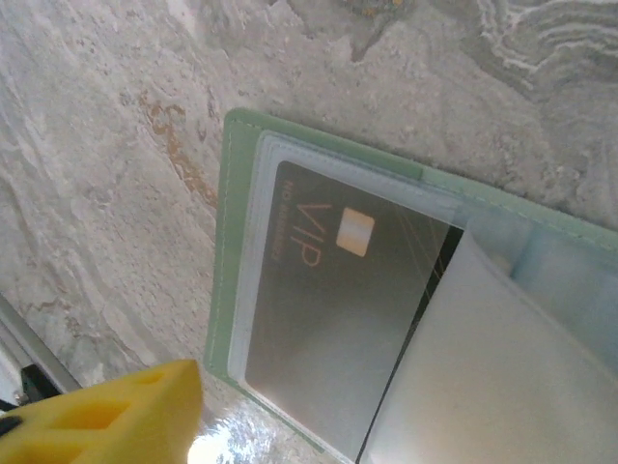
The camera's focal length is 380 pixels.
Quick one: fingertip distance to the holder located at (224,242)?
2.5 inches.
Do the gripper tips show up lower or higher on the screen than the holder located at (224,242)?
Lower.
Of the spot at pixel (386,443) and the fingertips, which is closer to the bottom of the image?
The spot at pixel (386,443).
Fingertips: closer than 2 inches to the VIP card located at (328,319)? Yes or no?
Yes.
